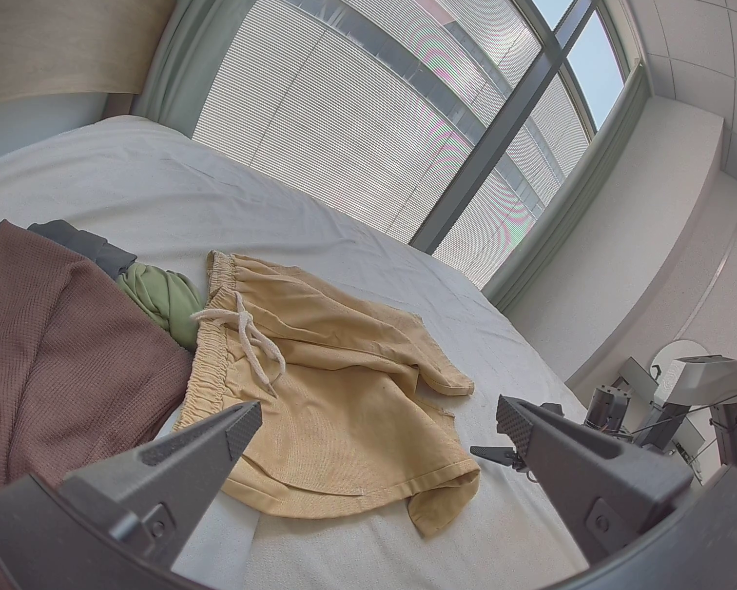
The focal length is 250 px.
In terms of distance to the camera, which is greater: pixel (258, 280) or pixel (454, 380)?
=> pixel (454, 380)
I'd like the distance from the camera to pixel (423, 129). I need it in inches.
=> 45.5 inches
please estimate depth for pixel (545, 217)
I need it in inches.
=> 61.9 inches
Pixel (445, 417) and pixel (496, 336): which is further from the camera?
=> pixel (496, 336)
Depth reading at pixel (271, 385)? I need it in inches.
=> 9.6 inches
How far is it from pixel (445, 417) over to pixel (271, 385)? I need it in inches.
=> 10.8 inches
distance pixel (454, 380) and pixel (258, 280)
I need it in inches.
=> 15.1 inches
